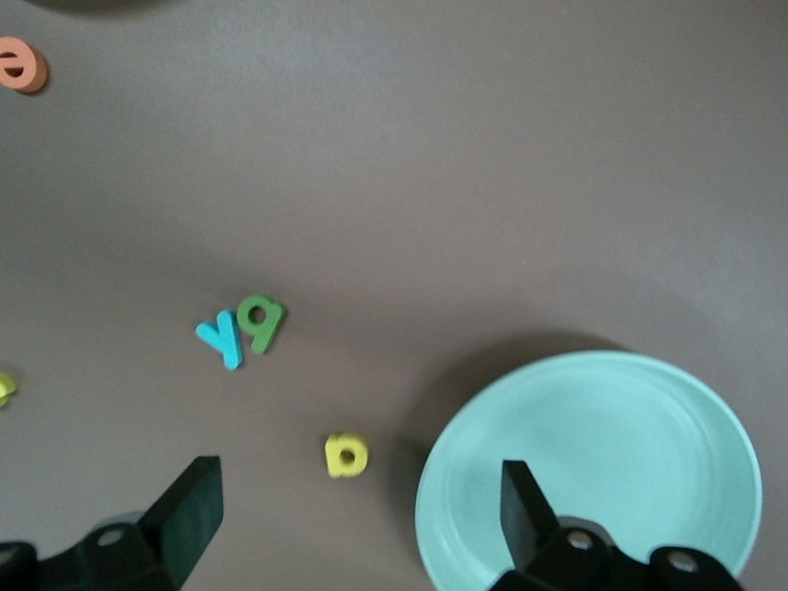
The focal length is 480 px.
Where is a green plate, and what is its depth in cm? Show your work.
Pixel: (631, 446)
Opposite edges: (422, 478), (755, 457)
Span in pixels = √((755 − 422)² + (478 − 457)²) = 334 px
Real span ≈ 18.8 cm
Depth = focal length × real span / span in pixels = 480 × 18.8 / 334 = 27.0 cm
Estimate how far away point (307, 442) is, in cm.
29.9
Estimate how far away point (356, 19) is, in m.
0.25
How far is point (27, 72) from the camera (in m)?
0.25
